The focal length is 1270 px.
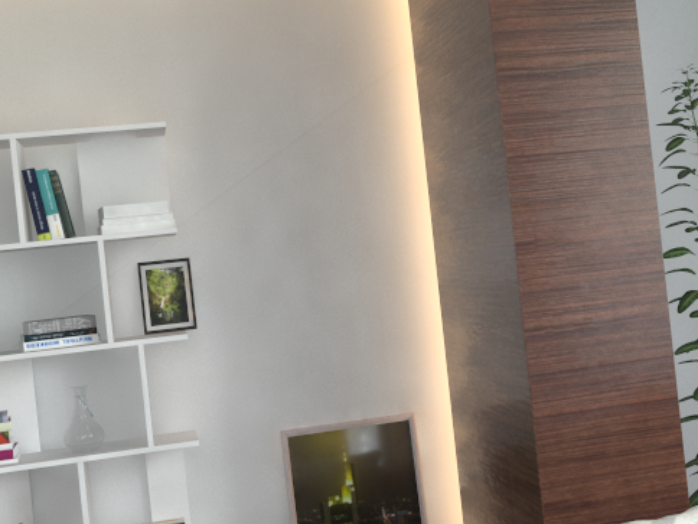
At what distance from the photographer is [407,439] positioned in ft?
15.6

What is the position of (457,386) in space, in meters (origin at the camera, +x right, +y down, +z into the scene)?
(0.39, 0.44, 4.54)

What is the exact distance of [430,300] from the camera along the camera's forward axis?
4800 millimetres

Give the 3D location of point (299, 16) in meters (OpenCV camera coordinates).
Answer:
(-0.18, -0.91, 4.73)

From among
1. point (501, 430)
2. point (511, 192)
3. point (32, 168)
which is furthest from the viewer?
point (32, 168)

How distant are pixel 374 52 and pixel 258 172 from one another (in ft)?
2.06

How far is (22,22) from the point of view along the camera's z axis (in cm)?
458

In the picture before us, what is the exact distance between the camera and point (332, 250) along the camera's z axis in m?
4.75

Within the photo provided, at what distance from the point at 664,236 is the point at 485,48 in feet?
4.78

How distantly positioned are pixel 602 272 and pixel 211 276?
1.58 meters

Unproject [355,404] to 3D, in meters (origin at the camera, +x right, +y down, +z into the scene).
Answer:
(0.03, 0.53, 4.75)

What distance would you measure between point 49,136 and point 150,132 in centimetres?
34

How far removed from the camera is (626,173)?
3708 millimetres

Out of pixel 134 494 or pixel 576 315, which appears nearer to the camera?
pixel 576 315

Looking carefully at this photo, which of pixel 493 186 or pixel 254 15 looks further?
pixel 254 15

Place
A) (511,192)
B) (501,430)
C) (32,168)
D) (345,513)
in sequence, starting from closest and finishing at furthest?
(511,192) < (501,430) < (32,168) < (345,513)

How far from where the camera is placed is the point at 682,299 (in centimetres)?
425

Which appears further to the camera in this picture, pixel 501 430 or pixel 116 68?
pixel 116 68

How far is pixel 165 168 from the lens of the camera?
4.62 meters

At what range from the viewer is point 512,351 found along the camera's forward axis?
12.4ft

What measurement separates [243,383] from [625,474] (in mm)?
1561

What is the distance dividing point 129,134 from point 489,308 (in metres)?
1.42

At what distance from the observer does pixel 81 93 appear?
182 inches
